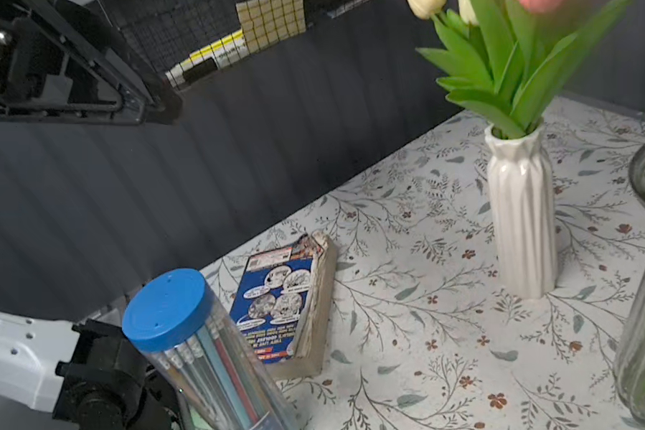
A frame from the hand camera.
(1) I'm wondering whether the white vase is less wide than 9 centimetres.
Solution: Yes.
